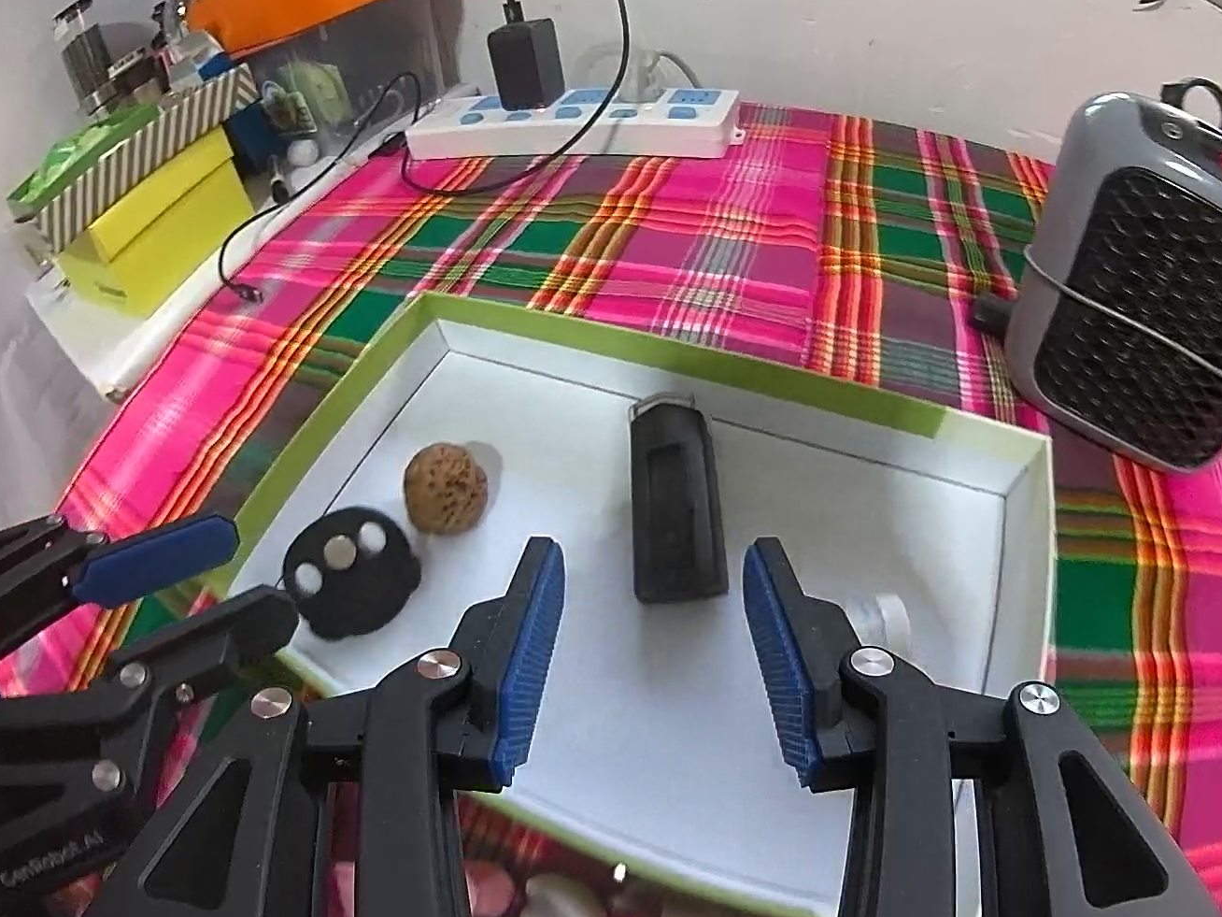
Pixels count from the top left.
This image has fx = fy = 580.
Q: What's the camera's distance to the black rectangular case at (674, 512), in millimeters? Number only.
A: 163
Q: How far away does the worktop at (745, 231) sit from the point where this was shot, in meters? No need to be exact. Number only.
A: 0.29
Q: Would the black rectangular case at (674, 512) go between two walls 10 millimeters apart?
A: no
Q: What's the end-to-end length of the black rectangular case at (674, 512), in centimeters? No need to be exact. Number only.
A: 6
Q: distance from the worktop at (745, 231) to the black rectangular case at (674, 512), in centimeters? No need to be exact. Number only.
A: 18
